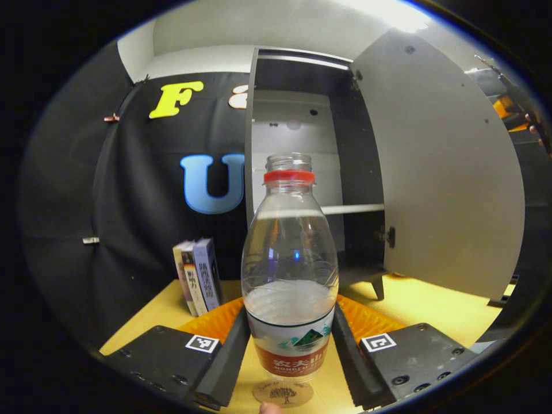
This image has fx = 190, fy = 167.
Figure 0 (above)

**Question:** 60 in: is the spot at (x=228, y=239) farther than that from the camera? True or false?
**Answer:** false

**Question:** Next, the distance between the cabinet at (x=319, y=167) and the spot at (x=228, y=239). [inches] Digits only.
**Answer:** 20.2

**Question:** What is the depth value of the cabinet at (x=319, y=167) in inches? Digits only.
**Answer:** 27.5

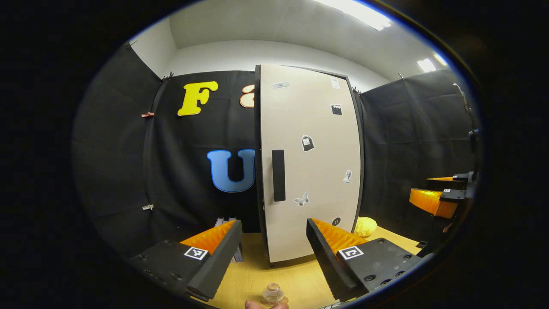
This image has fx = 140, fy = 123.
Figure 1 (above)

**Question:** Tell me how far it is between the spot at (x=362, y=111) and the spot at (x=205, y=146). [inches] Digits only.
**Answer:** 52.9

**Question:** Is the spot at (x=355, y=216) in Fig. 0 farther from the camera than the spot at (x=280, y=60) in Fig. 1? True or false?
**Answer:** false

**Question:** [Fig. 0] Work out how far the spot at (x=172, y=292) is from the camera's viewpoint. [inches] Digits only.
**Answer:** 22.0

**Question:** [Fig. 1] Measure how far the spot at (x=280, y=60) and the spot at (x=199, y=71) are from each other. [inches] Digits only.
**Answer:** 28.0

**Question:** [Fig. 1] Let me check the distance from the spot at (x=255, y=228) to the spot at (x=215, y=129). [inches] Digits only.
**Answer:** 31.3

